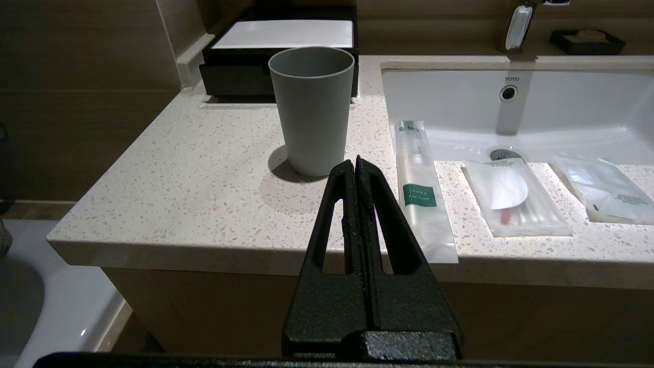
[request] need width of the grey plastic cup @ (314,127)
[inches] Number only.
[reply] 2.6
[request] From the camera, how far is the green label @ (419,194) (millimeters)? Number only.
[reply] 308
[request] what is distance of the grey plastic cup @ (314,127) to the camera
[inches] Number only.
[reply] 12.0
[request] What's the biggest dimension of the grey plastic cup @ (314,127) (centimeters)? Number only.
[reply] 12.6
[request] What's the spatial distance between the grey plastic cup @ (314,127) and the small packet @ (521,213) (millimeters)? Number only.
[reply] 202
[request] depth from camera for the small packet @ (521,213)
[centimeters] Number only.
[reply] 29.7
